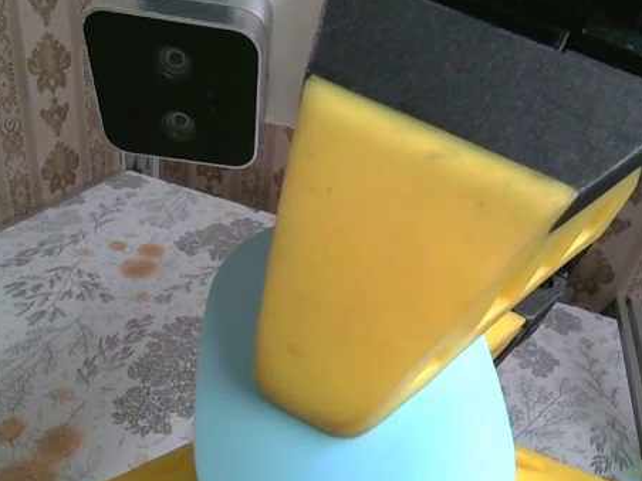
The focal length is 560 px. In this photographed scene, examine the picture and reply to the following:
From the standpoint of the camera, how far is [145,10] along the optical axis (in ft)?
0.418

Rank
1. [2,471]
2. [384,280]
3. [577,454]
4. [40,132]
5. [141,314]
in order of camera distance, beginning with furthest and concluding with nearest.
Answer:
[40,132] > [141,314] > [577,454] > [2,471] > [384,280]

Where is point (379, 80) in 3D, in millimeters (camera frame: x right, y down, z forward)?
(7, -18, 64)

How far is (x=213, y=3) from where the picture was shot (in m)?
0.132

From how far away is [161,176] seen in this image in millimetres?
903

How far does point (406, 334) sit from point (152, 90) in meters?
0.106

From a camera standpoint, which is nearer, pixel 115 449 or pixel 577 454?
pixel 115 449

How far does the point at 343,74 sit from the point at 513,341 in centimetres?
8.4

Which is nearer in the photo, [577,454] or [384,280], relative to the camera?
[384,280]

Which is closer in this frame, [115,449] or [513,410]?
[115,449]

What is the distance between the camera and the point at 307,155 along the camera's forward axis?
6.2cm

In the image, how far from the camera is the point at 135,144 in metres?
0.151

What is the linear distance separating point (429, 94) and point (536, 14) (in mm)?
49

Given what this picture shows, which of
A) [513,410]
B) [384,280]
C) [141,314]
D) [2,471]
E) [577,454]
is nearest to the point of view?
[384,280]

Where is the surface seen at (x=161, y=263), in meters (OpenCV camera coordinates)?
(-0.181, 0.026, 0.632)

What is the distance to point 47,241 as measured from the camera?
0.637 m

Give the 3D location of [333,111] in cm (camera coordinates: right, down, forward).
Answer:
(0.1, -1.4, 6.1)

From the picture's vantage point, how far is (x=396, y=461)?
6.5 cm

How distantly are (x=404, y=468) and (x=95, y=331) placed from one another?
1.659 feet

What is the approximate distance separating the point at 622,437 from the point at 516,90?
1.741ft

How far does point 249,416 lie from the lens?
0.068 meters

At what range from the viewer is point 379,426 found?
0.068m
